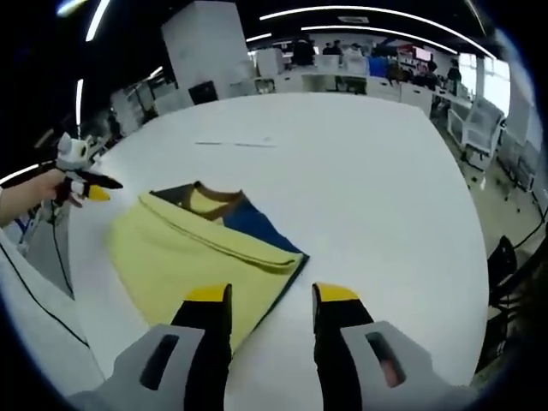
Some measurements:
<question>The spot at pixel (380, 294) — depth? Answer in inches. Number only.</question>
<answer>5.7</answer>
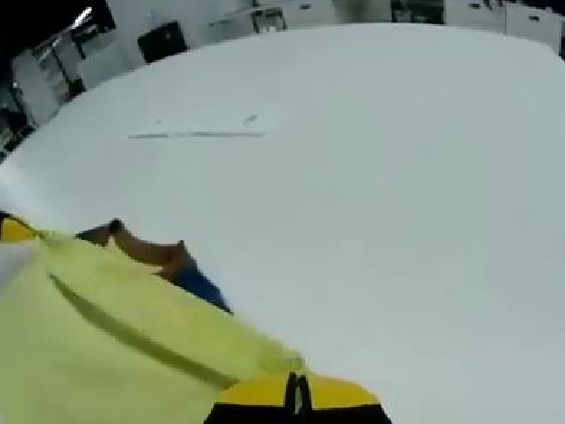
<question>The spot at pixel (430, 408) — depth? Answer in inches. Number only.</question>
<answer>4.2</answer>
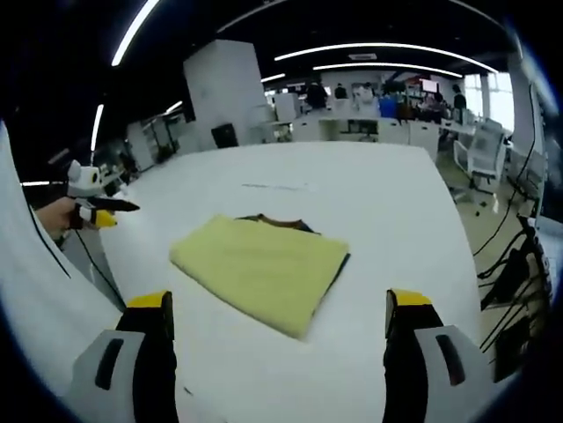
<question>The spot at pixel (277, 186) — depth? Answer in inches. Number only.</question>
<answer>25.0</answer>
